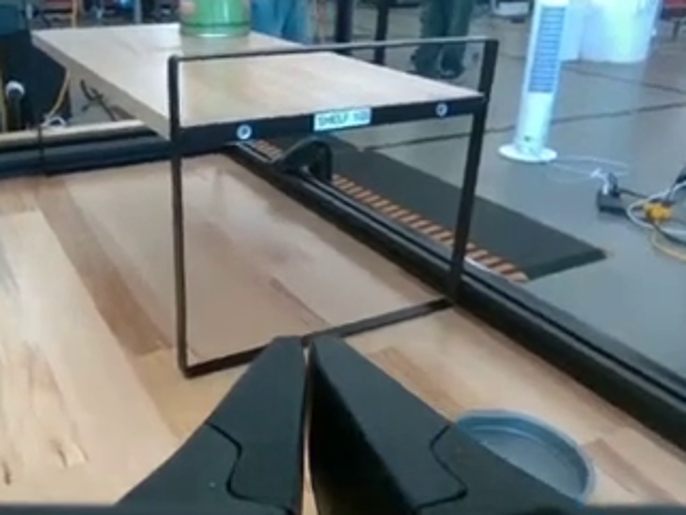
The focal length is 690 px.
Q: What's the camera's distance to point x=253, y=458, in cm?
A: 6 centimetres
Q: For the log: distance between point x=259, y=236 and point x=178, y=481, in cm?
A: 53 centimetres
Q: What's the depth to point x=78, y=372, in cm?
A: 39 centimetres
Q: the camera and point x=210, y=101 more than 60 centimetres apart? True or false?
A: false
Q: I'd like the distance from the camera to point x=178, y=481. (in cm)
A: 6 centimetres
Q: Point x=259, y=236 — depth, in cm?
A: 59 centimetres
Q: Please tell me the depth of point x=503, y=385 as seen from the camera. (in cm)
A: 42 centimetres
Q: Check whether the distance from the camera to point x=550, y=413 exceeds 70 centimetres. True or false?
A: false
